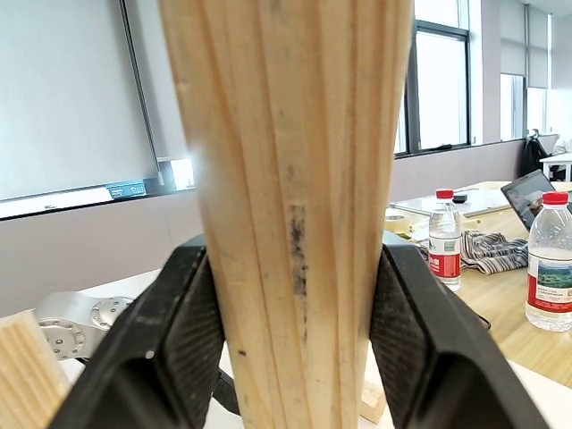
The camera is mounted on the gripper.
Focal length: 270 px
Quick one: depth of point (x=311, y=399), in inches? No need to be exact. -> About 3 in.
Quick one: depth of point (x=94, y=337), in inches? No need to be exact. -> About 11 in.
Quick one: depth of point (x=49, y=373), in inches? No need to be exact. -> About 6 in.
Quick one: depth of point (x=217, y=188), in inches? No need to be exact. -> About 2 in.
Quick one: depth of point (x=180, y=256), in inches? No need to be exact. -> About 3 in.
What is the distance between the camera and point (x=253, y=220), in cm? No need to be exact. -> About 6 cm.
